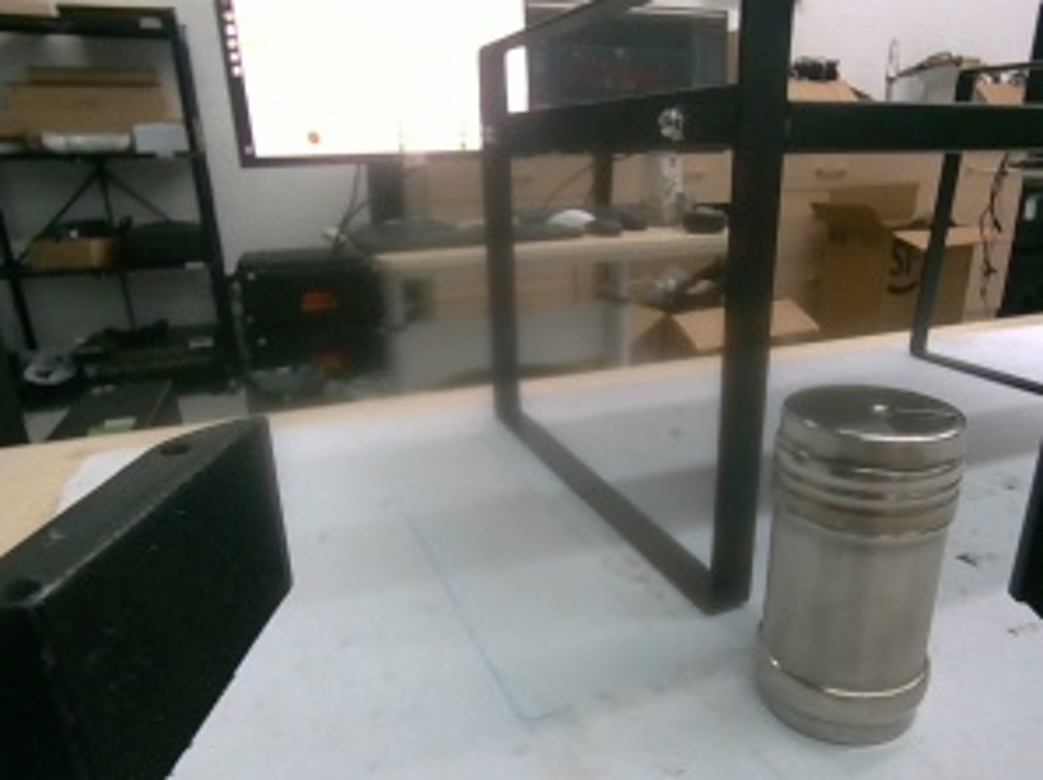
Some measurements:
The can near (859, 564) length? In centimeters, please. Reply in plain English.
Judging from the image, the can near (859, 564) is about 8.6 cm long.

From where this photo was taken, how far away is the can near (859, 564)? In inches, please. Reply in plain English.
The can near (859, 564) is at a depth of 6.6 in.

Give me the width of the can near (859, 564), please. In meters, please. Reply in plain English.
The width of the can near (859, 564) is 0.038 m.

